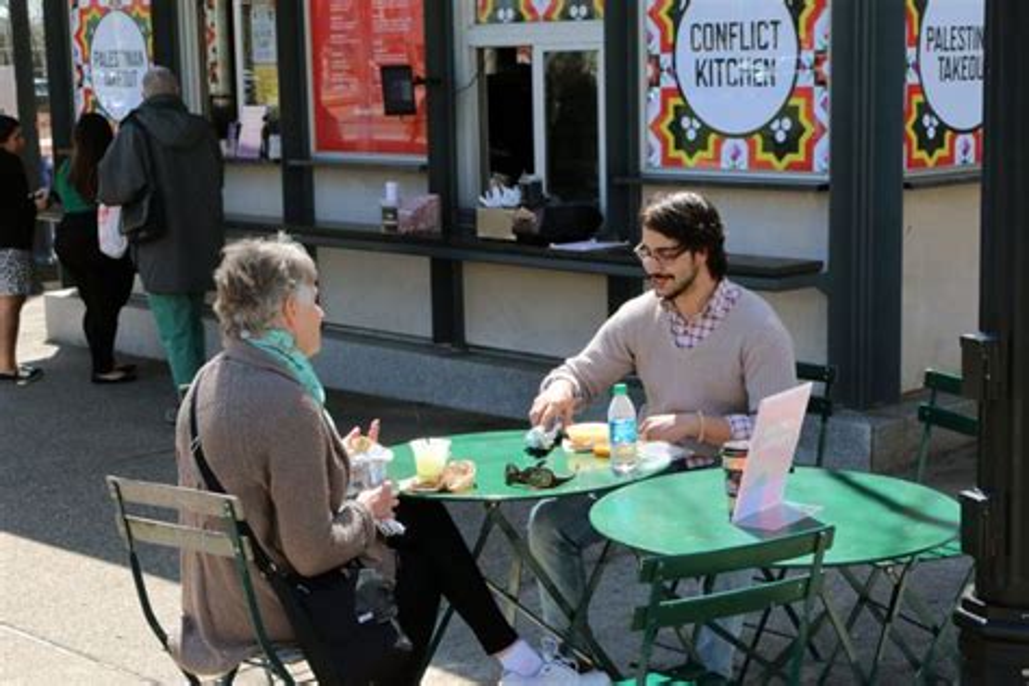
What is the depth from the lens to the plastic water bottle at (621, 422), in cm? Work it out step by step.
Opposite edges: (620, 382), (626, 473)
Real span across the line of sight: about 25.0 cm
Span in pixels = sqrt((626 - 620)^2 + (473 - 382)^2) = 91 px
Focal length: about 1700 px
Depth = focal length * real span / span in pixels = 1700 * 25.0 / 91 = 467.0 cm
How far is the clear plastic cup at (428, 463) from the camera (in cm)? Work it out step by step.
Opposite edges: (431, 437), (431, 483)
Real span across the line of sight: about 12.0 cm
Span in pixels = 483 - 437 = 46 px
Depth = focal length * real span / span in pixels = 1700 * 12.0 / 46 = 443.5 cm
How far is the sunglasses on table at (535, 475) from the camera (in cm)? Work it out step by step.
Opposite edges: (504, 475), (573, 475)
Real span across the line of sight: about 18.2 cm
Span in pixels = 573 - 504 = 69 px
Depth = focal length * real span / span in pixels = 1700 * 18.2 / 69 = 448.4 cm
